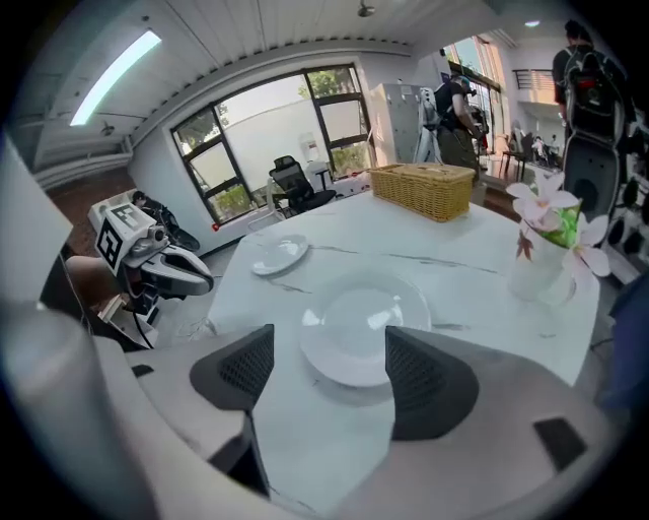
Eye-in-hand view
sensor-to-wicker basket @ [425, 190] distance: 0.3 metres
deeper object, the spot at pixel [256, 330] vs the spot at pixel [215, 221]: the spot at pixel [215, 221]
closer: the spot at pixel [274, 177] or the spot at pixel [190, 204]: the spot at pixel [274, 177]
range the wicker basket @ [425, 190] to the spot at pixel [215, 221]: 3.6 metres
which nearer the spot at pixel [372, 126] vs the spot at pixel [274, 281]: the spot at pixel [274, 281]
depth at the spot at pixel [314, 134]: 2.3 metres
